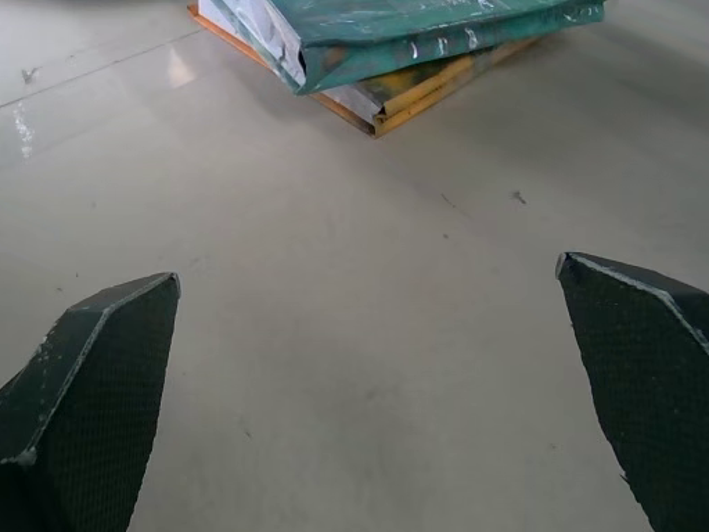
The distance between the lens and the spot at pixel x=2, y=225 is 18.3 cm.
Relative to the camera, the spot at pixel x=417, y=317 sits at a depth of 19.4 cm.
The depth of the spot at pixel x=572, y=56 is 36.6 cm.
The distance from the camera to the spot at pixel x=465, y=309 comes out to 20.1 cm.
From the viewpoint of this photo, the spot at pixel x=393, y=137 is 26.6 cm away.
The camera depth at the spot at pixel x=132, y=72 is 25.9 cm.
